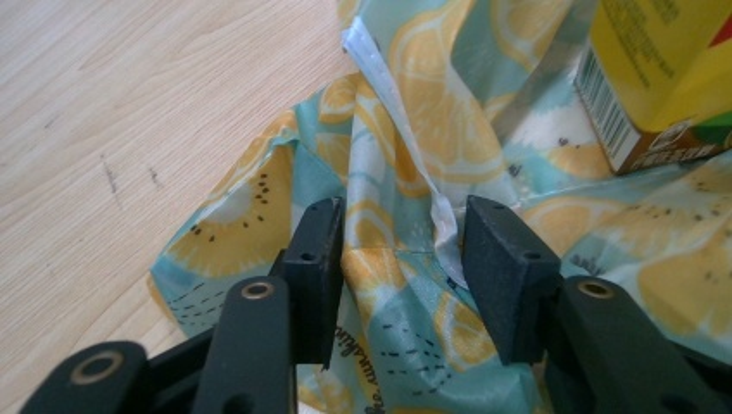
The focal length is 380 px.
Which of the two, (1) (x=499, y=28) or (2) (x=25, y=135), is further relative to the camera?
(2) (x=25, y=135)

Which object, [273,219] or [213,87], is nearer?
[273,219]

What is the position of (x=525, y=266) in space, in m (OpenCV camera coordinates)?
(0.031, 0.011, 0.072)

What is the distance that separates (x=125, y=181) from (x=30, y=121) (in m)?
0.104

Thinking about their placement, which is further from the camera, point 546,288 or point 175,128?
point 175,128

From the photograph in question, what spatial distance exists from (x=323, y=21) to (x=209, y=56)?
6.5 centimetres

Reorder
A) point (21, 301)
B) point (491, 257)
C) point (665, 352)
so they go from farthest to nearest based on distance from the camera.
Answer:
point (21, 301)
point (491, 257)
point (665, 352)

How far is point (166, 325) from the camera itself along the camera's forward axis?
0.144 metres

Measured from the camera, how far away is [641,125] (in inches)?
4.25

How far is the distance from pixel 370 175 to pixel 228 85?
0.381 ft

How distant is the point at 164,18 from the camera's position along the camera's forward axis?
0.741 feet

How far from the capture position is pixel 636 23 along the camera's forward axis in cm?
10.1

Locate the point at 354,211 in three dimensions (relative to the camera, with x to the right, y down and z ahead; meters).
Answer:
(-0.003, 0.001, 0.096)

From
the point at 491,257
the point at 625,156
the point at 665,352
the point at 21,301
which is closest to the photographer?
the point at 665,352

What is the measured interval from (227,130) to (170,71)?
65 millimetres

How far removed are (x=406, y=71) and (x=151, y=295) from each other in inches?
5.16

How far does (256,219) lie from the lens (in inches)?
5.03

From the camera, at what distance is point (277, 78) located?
0.585ft

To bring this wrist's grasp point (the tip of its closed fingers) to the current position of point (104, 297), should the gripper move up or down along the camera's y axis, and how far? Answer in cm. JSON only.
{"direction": "down", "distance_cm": 3.1}

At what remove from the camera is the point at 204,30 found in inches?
8.25

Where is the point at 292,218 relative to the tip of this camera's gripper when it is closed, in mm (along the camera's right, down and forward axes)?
(-34, -4, 13)

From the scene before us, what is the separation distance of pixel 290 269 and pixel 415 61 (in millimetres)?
85

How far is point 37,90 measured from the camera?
23.6cm

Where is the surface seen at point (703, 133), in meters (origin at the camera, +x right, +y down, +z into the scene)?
(0.098, -0.021, 0.108)

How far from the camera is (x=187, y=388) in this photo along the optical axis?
2.50 inches

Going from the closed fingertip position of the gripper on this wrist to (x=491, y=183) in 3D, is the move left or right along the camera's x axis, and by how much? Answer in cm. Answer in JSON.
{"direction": "right", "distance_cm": 2.6}

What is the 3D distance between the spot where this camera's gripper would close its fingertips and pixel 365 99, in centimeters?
4.2
